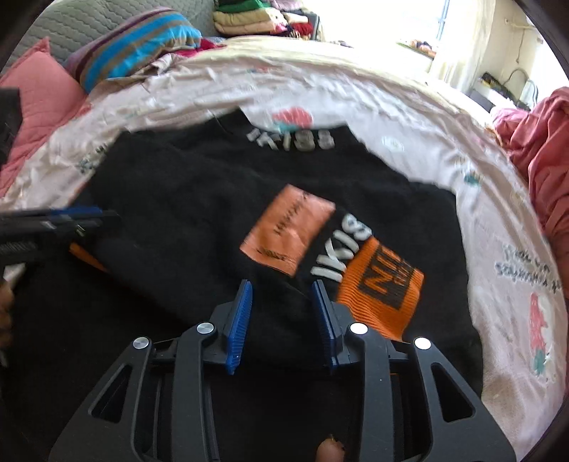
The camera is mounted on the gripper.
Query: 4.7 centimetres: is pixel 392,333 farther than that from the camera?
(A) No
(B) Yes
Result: B
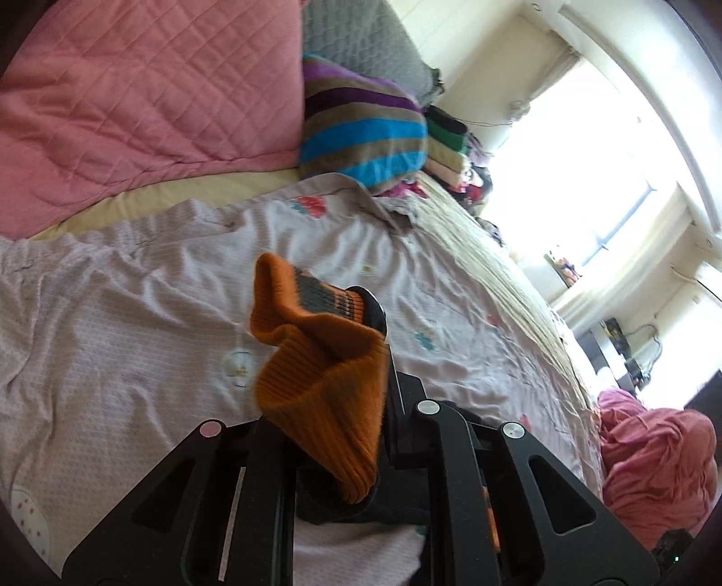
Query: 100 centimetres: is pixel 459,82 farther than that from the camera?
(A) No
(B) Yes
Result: B
